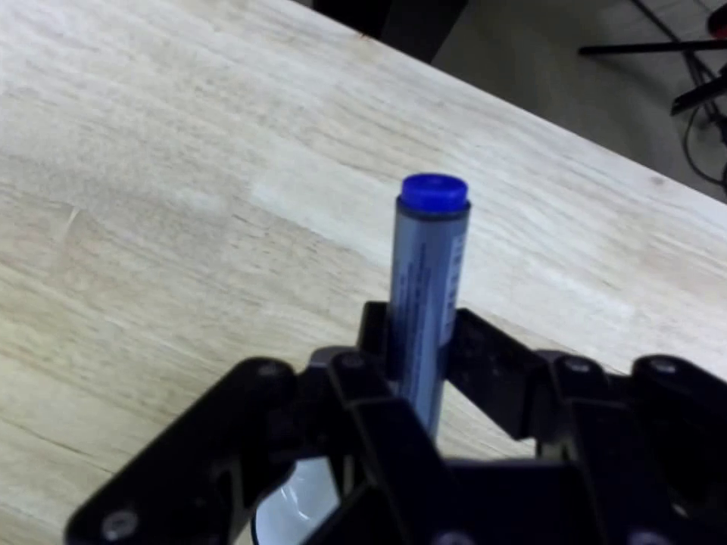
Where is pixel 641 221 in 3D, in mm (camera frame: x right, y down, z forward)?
(195, -36, 408)

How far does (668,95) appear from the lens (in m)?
1.17

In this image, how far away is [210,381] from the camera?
0.37 metres

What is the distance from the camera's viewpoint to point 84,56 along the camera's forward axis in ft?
1.19

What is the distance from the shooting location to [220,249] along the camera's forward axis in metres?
0.37

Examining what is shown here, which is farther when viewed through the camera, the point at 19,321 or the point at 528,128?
the point at 528,128

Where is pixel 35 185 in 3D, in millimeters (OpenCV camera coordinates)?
(-220, -59, 357)

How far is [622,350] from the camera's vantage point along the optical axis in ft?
1.33

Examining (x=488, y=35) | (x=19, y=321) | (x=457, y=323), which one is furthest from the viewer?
(x=488, y=35)

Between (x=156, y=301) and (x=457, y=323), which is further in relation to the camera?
(x=156, y=301)

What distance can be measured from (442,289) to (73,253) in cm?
30.5

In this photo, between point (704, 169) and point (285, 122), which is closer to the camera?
point (285, 122)

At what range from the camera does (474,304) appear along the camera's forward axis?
0.39 meters

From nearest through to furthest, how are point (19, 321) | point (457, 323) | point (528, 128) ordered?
point (457, 323), point (19, 321), point (528, 128)

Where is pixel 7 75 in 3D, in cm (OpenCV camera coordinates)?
(-23.9, -13.3, 35.7)

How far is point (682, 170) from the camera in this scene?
117.6 centimetres

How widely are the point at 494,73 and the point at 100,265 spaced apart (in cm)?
96.7

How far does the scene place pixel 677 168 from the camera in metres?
1.17

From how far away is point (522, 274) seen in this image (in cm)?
39.7

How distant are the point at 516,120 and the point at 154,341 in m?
0.29

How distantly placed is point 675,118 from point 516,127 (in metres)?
0.95

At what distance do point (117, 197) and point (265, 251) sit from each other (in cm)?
10.6

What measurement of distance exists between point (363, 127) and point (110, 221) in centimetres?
18.3
